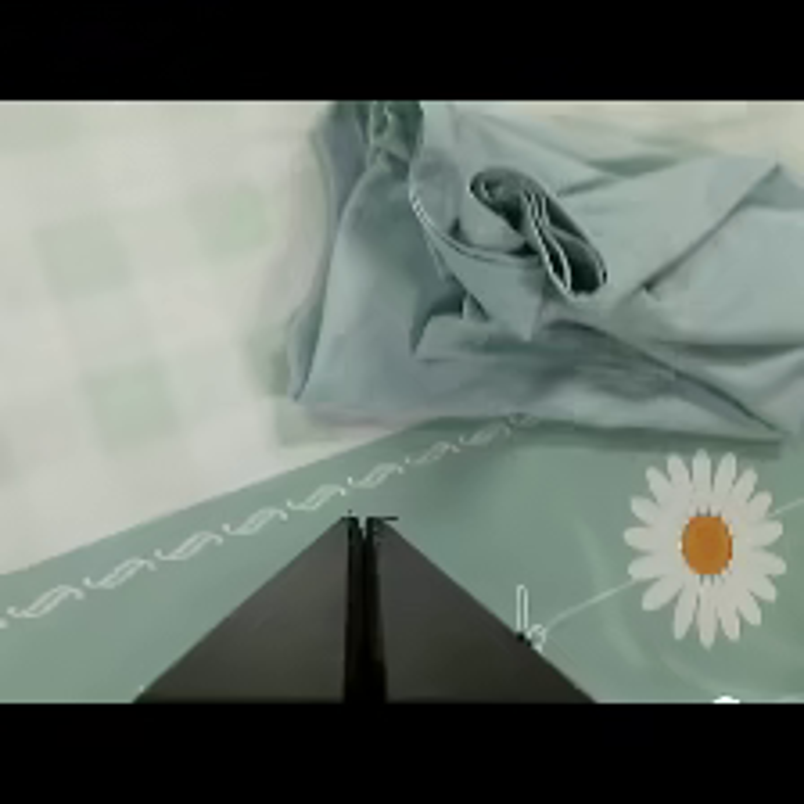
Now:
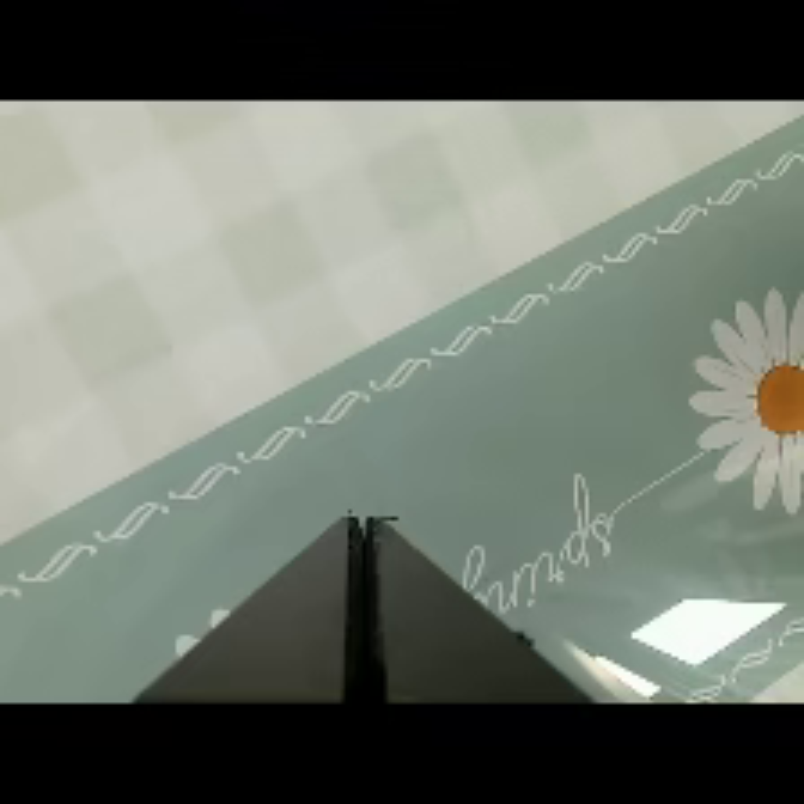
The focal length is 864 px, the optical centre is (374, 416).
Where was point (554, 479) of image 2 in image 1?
[499, 587]
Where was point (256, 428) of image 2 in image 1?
[243, 505]
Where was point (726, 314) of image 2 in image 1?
[660, 463]
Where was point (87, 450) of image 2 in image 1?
[91, 503]
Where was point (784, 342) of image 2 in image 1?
[708, 493]
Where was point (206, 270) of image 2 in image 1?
[219, 362]
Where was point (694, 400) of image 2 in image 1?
[626, 534]
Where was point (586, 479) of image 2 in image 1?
[528, 590]
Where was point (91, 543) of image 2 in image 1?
[79, 588]
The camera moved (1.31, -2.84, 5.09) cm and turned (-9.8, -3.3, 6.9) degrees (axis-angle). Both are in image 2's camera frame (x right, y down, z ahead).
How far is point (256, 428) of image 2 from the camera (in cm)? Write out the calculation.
Same point in image 1: (243, 505)
Lens distortion: small
Corrected for the turn = (243, 505) rotated by (9.8, 3.3, -6.9) degrees = (297, 369)
Disparity in y = 369 - 428 = -59 px
Pixels from centre = 369 - 416 = -47 px
Depth = (focal length * move down - pixels from centre * move ahead) / disparity = (864 * (-2.84) - (-47) * 5.09) / (-59) = (-2453.76 - (-239.23)) / (-59) = -2214.53 / (-59) = 37.5 cm
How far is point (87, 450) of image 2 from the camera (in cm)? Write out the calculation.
Same point in image 1: (91, 503)
Lens distortion: small
Corrected for the turn = (91, 503) rotated by (9.8, 3.3, -6.9) degrees = (150, 385)
Disparity in y = 385 - 450 = -65 px
Pixels from centre = 385 - 416 = -31 px
Depth = (focal length * move down - pixels from centre * move ahead) / disparity = (864 * (-2.84) - (-31) * 5.09) / (-65) = (-2453.76 - (-157.79)) / (-65) = -2295.97 / (-65) = 35.3 cm
